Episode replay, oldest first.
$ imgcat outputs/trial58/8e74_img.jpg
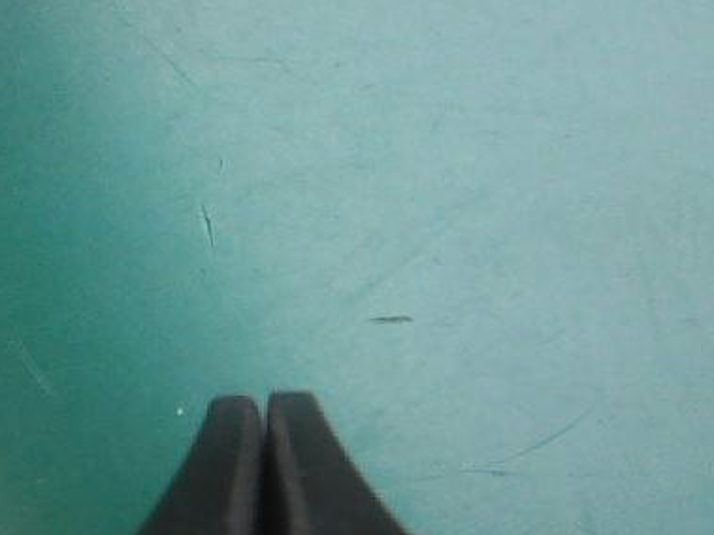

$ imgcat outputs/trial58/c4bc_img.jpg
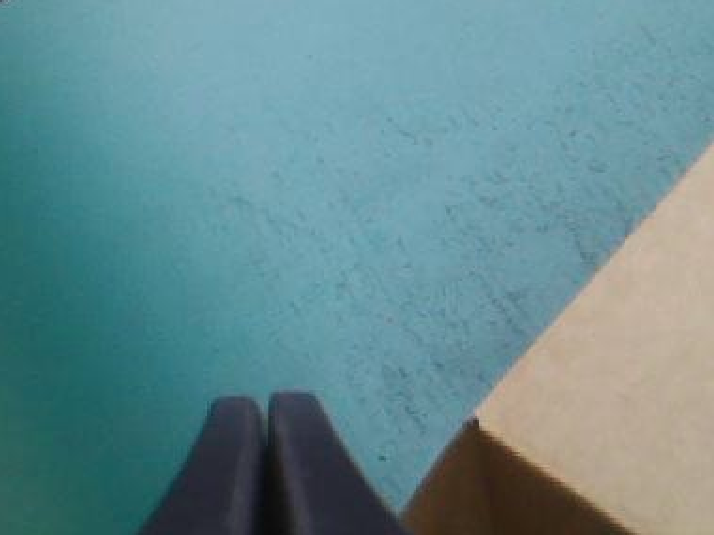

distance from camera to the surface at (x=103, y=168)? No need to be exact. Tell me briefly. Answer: 55 centimeters, roughly.
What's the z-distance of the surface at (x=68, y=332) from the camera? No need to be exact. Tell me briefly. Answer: 50 centimeters, roughly.
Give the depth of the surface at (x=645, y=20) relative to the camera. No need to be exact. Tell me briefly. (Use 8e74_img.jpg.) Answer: 24 centimeters or so.
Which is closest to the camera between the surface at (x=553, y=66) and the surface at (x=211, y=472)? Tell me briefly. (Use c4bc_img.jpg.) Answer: Looks like the surface at (x=211, y=472).
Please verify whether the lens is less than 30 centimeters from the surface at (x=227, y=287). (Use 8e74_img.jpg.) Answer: yes
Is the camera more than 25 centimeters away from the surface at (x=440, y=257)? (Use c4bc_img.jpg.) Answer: yes
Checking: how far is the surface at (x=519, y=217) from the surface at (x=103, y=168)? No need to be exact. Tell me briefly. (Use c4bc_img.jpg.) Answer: Estimated: 25 centimeters.
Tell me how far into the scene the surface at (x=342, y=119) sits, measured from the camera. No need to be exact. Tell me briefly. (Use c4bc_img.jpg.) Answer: I'd say 54 centimeters.
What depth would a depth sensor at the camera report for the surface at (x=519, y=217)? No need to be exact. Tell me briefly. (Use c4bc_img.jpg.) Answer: Roughly 50 centimeters.
